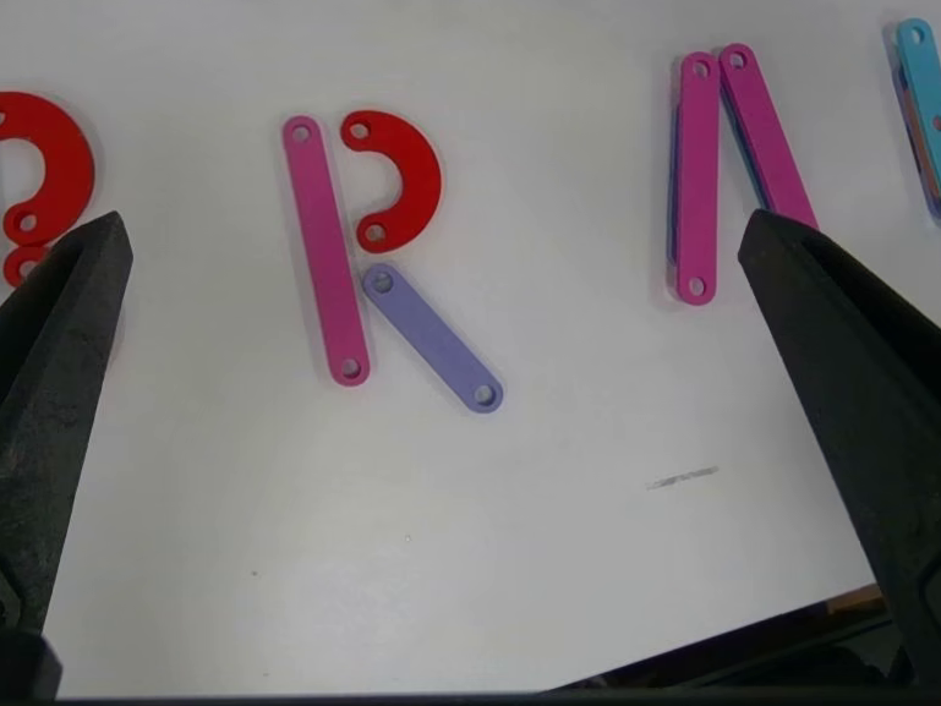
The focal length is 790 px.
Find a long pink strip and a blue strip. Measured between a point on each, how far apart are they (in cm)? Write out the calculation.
Long pink strip: at (698, 72), depth ~ 40.4 cm
Blue strip: at (914, 36), depth ~ 42.8 cm
Offset across the image ~ 13.2 cm
Depth offset = 42.8 - 40.4 = 2.4 cm
Total distance = sqrt(offset across the image**2 + depth offset**2) = sqrt(13.2**2 + 2.4**2) = 13.4 cm
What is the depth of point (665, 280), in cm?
39.4
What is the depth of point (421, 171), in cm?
38.1
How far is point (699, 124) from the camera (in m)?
0.40
